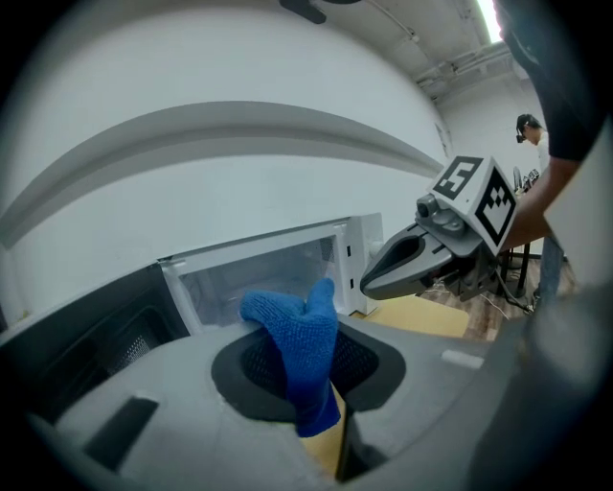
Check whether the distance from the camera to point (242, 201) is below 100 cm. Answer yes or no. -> yes
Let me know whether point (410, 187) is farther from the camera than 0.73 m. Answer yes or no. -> yes
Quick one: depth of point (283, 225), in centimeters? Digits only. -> 65.0
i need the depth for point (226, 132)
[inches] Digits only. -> 19.9
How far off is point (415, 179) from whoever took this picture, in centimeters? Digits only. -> 118.0
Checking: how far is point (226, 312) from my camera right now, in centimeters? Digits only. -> 35.7
